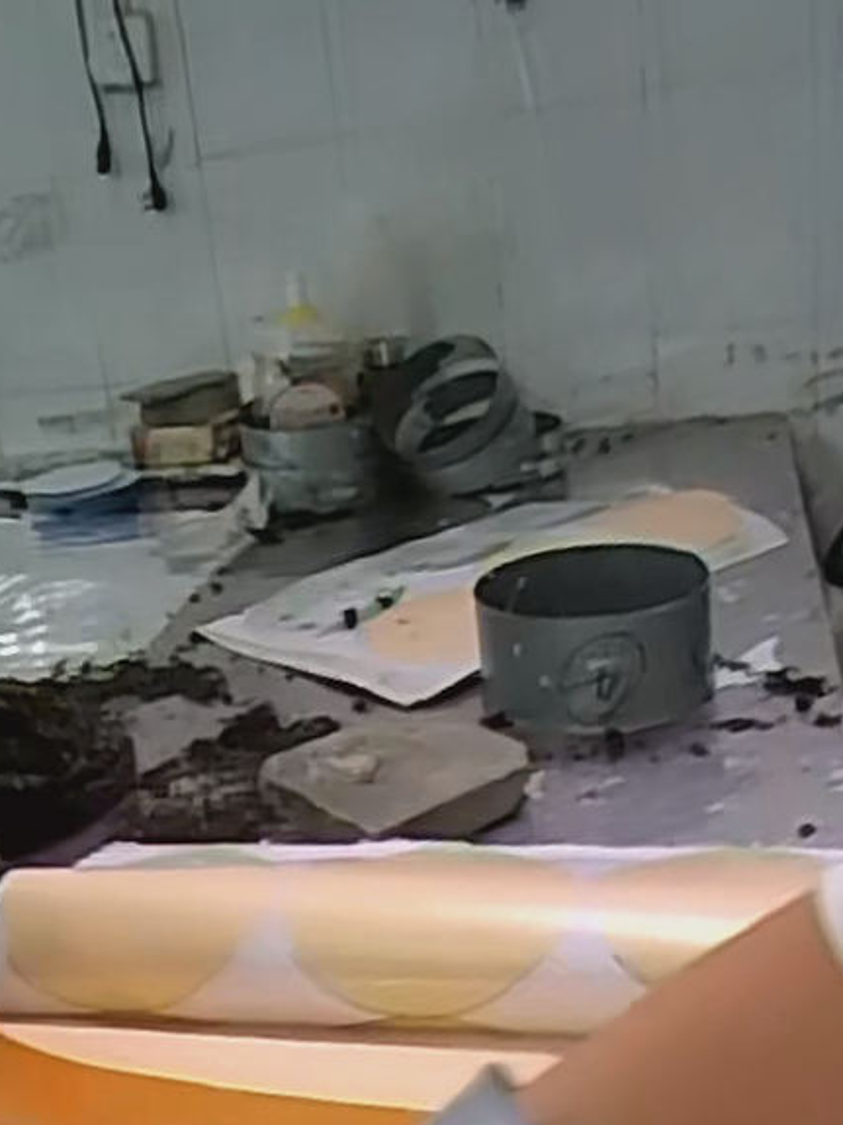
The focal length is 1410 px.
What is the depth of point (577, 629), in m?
1.040
